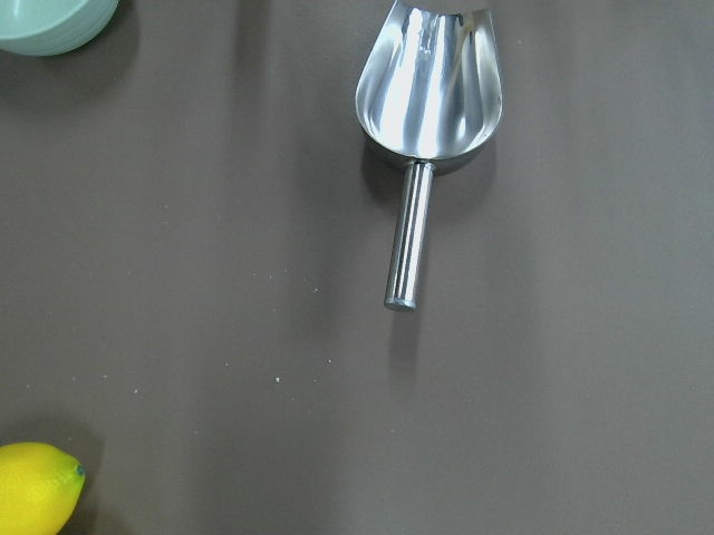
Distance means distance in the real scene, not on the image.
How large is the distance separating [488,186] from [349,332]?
0.142m

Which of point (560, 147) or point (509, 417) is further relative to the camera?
point (560, 147)

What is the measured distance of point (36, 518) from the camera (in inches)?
11.51

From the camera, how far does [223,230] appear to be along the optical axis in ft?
1.214

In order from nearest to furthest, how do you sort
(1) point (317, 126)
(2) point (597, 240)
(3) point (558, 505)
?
(3) point (558, 505) < (2) point (597, 240) < (1) point (317, 126)

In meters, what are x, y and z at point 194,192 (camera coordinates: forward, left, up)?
(0.377, 0.120, 0.054)

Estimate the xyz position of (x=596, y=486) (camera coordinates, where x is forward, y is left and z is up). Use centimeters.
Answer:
(32.5, -15.0, -13.9)

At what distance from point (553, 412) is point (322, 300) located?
16.9cm

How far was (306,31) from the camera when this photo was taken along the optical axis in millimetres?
398

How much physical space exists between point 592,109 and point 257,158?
0.810 feet

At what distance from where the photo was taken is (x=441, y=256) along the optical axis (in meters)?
0.358

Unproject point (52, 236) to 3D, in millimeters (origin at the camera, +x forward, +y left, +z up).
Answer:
(376, 223, 21)

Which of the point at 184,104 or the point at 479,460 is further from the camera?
the point at 184,104

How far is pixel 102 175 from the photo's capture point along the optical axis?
0.383 metres

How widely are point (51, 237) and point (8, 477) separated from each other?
0.165 metres

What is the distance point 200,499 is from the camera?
33.5cm

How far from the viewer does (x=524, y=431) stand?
33.3 cm

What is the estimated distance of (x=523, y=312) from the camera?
348 mm

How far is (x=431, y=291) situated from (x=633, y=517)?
7.40 inches

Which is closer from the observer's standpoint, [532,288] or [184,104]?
[532,288]

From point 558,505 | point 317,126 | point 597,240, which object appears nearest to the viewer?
point 558,505

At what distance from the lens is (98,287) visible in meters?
0.367

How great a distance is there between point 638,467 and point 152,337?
0.331 metres
